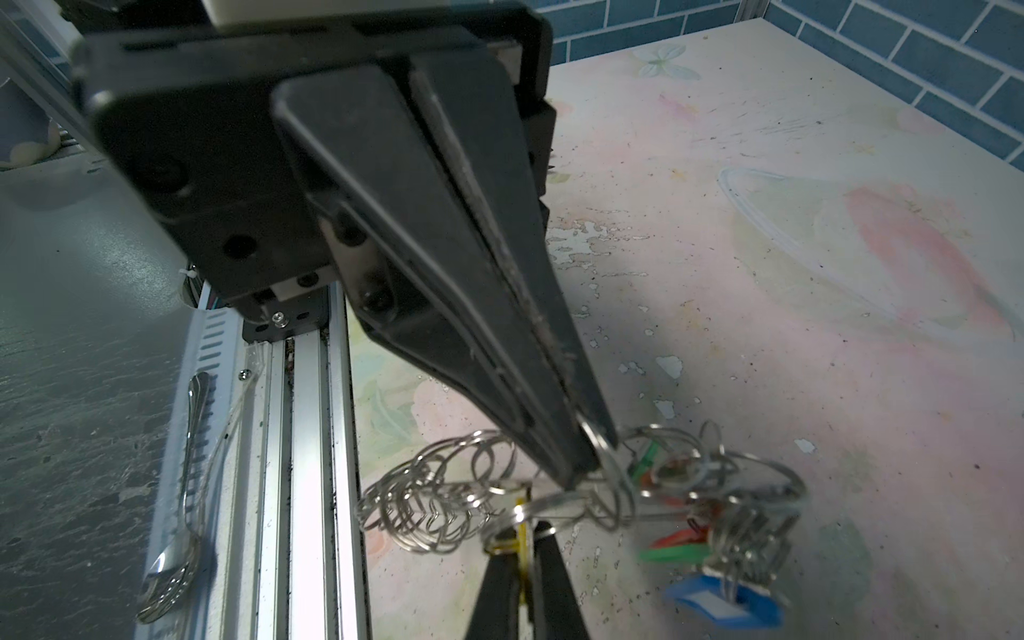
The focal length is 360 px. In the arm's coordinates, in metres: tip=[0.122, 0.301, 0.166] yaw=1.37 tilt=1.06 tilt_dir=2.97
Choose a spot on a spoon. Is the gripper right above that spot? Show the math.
Spoon: pixel (172, 569)
Going straight down, the gripper lands at: (530, 571)
Error right in the image ~ -0.219 m
Error up in the image ~ 0.001 m
Image right, in the arm's axes = (cos(yaw), sin(yaw)) = (cos(1.37), sin(1.37)) = (0.199, 0.980)
Image up, in the arm's axes = (-sin(yaw), cos(yaw)) = (-0.980, 0.199)
Move = error right * image right + error up * image up = -0.219 * (0.199, 0.980) + 0.001 * (-0.980, 0.199) = (-0.045, -0.214) m
Goal = tip + move = (0.122, 0.301) + (-0.045, -0.214) = (0.077, 0.087) m
Distance to move = sqrt((-0.045)**2 + (-0.214)**2) = 0.219 m
Lined up (within 0.02 m)? 0.219 >= 0.02, so no
